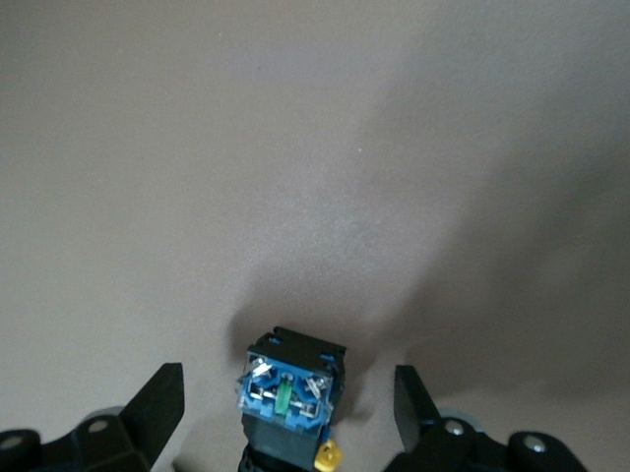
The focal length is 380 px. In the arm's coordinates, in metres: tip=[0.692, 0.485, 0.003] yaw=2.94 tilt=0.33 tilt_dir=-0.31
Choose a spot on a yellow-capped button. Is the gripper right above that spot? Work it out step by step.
Yellow-capped button: pixel (329, 456)
Spot straight below the gripper: (292, 376)
Gap right in the picture ≈ 0.022 m
Gap up in the picture ≈ -0.020 m
Picture right, in the arm's axes = (cos(yaw), sin(yaw)) = (cos(2.94), sin(2.94)) = (-0.980, 0.200)
Picture up, in the arm's axes = (-sin(yaw), cos(yaw)) = (-0.200, -0.980)
Move = gap right × picture right + gap up × picture up = 0.022 × (-0.980, 0.200) + (-0.020) × (-0.200, -0.980) = (-0.018, 0.024) m
Target = tip + move = (0.692, 0.485) + (-0.018, 0.024) = (0.674, 0.509) m
Distance to move = √((-0.018)² + 0.024²) = 0.030 m
Lined up (within 0.02 m)? 0.030 ≥ 0.02, so no
